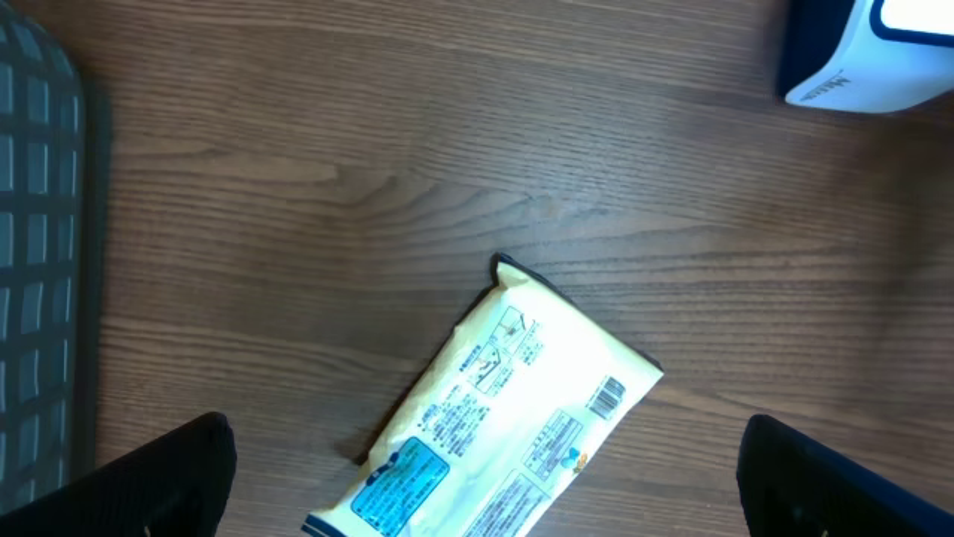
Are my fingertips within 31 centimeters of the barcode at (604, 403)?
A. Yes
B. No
A.
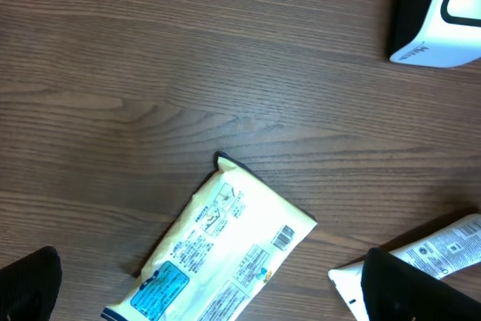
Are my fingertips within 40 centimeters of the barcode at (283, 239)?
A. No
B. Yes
B.
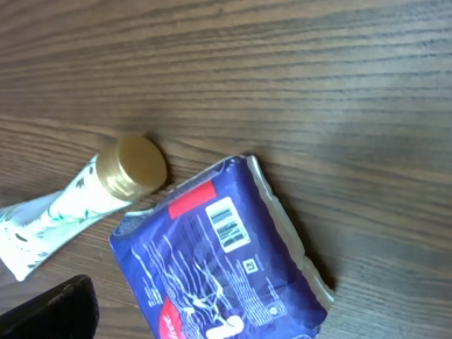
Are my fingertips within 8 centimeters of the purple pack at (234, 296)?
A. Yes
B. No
B.
